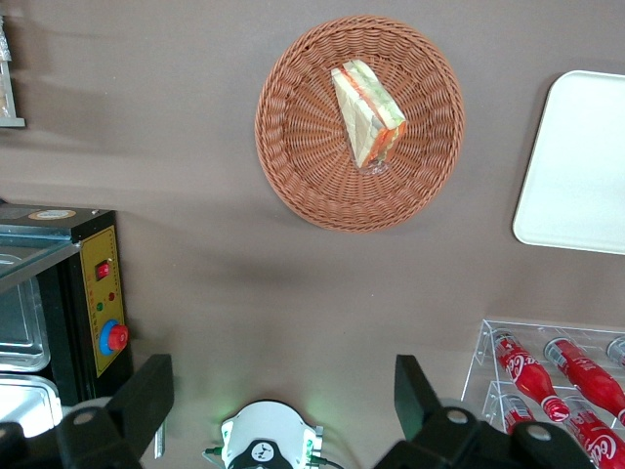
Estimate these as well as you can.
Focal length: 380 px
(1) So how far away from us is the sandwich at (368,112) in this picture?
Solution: approx. 47.0 centimeters
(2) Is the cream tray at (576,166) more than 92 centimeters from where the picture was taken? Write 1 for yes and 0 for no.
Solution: 0
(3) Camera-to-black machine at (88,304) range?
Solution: approx. 56.4 centimeters
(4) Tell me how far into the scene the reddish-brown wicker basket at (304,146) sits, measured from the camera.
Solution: approx. 57.9 centimeters
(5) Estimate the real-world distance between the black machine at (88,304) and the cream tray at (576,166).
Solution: approx. 77.9 centimeters
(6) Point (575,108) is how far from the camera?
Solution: approx. 56.3 centimeters
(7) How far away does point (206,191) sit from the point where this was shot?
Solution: approx. 61.9 centimeters
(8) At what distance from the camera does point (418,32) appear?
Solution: approx. 49.4 centimeters
